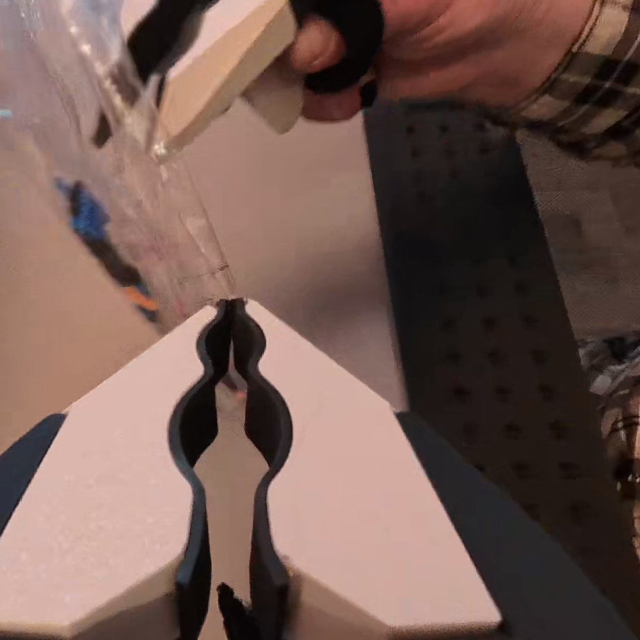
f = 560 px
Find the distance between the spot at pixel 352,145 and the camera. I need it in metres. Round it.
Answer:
0.43 metres
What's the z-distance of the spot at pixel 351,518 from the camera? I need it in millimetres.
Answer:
76 millimetres
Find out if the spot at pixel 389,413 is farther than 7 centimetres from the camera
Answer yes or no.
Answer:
yes
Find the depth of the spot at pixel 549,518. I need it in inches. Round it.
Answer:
12 inches
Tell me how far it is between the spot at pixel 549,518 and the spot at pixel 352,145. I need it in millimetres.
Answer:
277 millimetres
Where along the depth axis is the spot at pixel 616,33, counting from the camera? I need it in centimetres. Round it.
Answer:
30 centimetres
